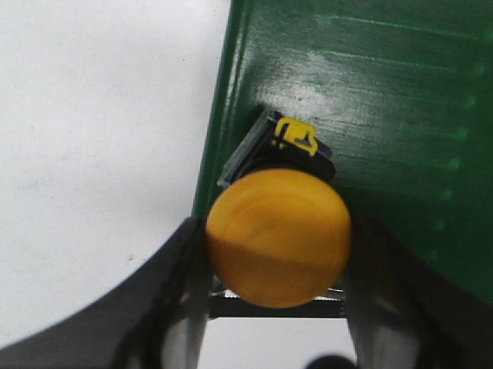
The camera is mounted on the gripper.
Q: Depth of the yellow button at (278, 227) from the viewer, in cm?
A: 11.2
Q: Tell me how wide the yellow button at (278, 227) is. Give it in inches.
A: 1.5
